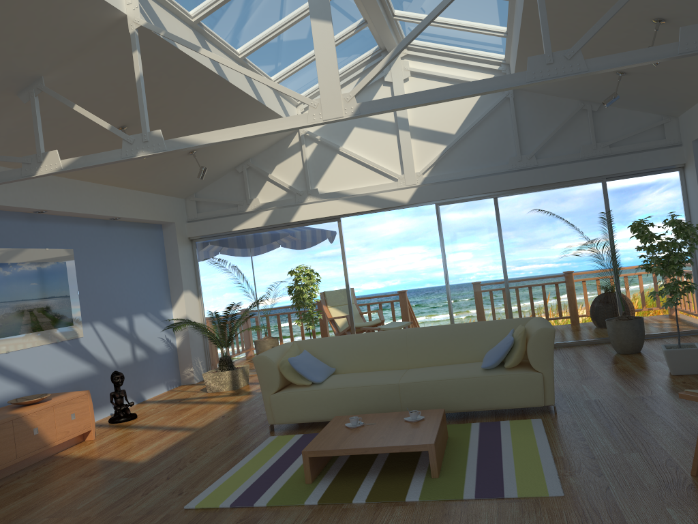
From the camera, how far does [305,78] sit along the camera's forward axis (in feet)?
24.8

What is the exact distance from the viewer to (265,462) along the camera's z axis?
13.7 feet

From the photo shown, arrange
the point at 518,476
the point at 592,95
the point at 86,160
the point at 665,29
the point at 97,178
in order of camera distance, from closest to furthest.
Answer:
the point at 518,476, the point at 86,160, the point at 665,29, the point at 97,178, the point at 592,95

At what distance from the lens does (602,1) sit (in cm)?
459

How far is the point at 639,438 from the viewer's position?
3.73 metres

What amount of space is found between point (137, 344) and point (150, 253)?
1231 millimetres

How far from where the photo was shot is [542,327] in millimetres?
4528

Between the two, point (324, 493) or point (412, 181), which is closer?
point (324, 493)

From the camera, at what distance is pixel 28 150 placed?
5.32 m

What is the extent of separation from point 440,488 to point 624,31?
4031mm

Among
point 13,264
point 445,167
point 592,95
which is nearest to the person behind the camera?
point 13,264

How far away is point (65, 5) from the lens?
12.8ft

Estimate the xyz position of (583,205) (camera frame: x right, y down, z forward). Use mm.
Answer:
(2855, -684, 7349)

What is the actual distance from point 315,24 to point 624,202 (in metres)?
4.93

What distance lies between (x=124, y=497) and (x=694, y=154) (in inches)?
259

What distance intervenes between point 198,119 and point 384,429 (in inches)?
159

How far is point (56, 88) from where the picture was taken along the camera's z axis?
4689 mm

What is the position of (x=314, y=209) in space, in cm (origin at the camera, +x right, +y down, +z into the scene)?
(-46, -70, 806)

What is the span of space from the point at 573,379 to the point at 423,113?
3890mm

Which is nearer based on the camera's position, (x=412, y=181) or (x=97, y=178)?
(x=97, y=178)

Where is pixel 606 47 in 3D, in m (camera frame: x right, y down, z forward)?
(2.33, -1.95, 5.48)

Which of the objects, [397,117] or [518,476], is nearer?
[518,476]

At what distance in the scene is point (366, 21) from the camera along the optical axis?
692cm
